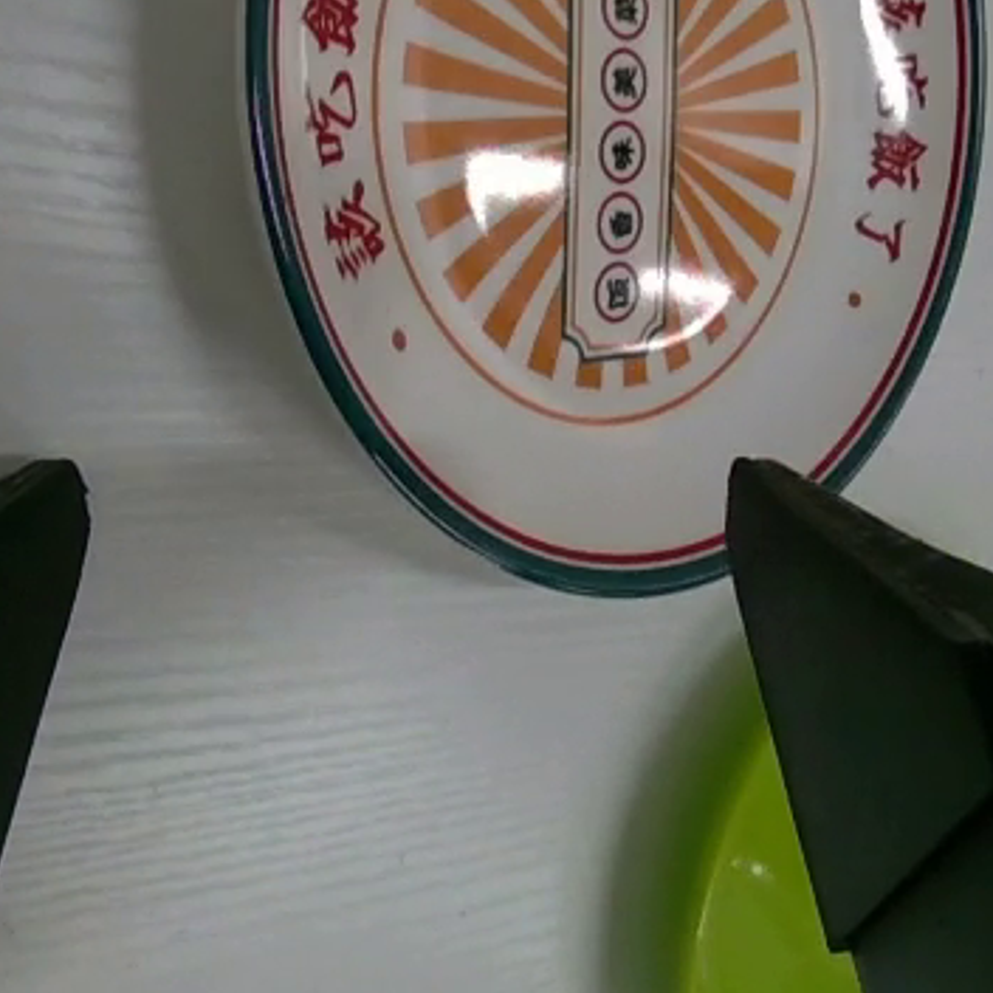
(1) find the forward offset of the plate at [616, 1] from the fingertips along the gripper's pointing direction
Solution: 92 mm
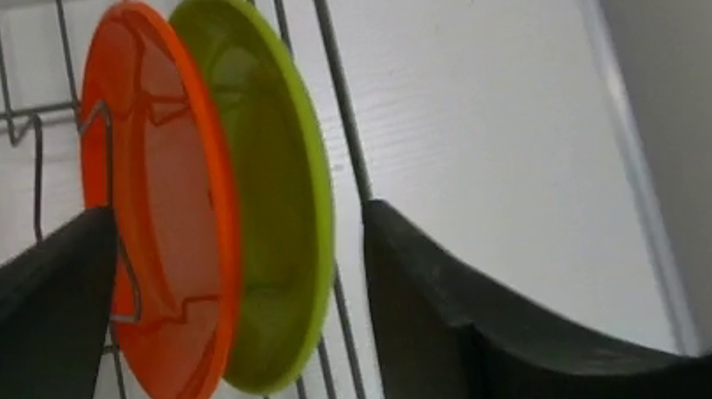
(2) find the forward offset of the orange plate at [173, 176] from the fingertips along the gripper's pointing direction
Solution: 58 mm
